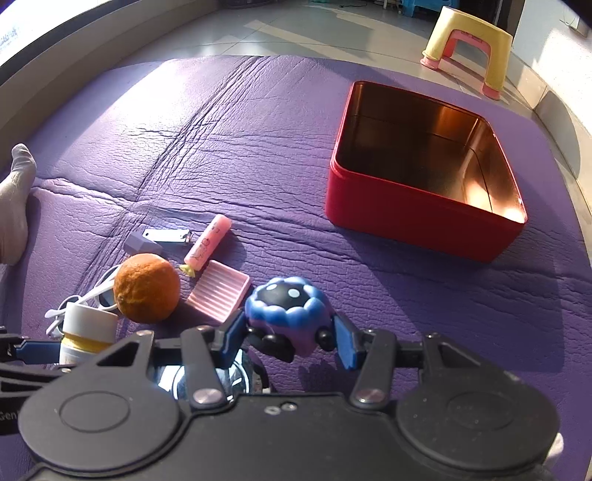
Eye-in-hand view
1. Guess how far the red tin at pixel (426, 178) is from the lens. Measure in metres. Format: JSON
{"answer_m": 0.28}
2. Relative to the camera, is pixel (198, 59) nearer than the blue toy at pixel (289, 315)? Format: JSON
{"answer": false}
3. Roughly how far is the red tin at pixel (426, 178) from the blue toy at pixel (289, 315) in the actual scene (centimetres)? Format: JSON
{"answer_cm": 25}
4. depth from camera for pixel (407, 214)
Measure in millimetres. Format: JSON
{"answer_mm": 198}
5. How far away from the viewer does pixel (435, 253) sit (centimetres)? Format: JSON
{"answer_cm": 23}
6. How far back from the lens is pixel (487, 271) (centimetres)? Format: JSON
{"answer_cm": 22}
